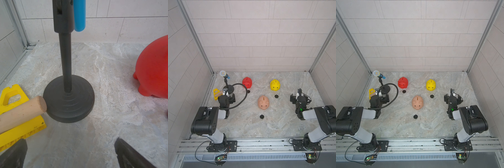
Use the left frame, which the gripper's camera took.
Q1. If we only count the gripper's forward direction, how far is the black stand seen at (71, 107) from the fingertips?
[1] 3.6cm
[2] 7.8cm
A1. 2

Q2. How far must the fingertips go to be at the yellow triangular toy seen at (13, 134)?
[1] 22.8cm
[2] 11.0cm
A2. 2

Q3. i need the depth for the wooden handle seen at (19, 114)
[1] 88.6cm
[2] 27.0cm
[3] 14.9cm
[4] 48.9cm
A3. 3

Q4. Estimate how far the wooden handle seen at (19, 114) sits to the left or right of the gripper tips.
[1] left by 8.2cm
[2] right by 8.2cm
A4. 1

